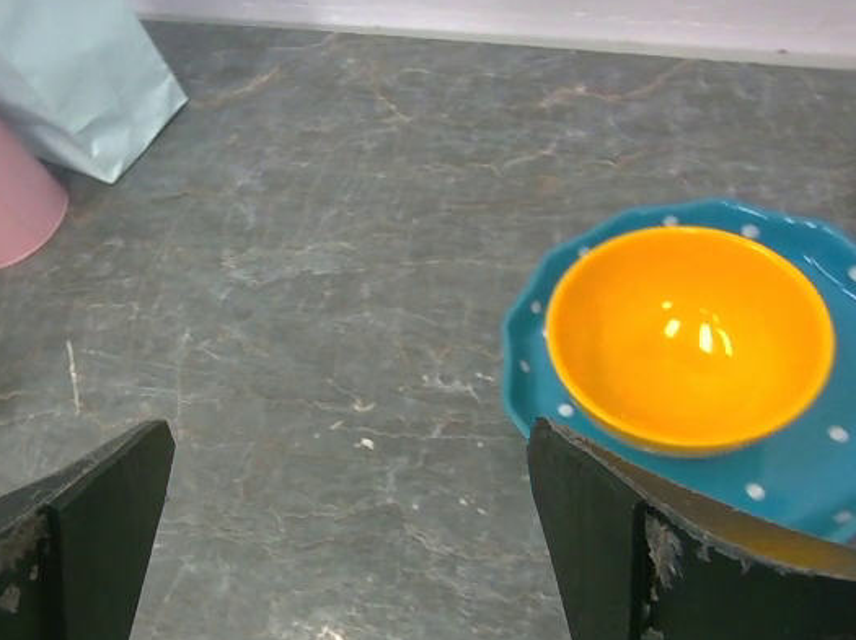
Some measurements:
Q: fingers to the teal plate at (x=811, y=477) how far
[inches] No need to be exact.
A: Distance is 10 in.
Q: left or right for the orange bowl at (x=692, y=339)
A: From what I can see, right.
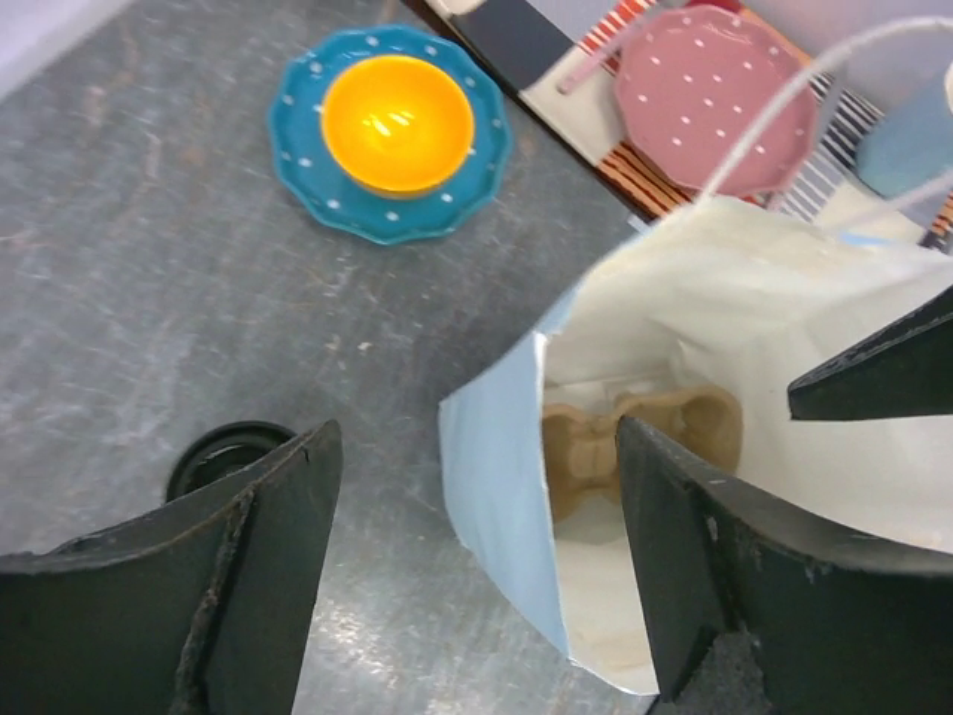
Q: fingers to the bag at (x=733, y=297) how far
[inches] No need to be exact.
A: Distance is 9 in.
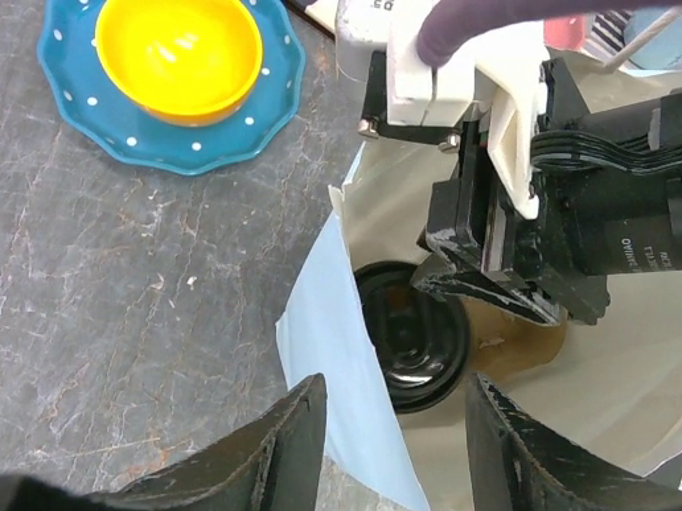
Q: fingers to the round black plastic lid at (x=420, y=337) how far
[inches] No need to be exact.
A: Distance is 6 in.
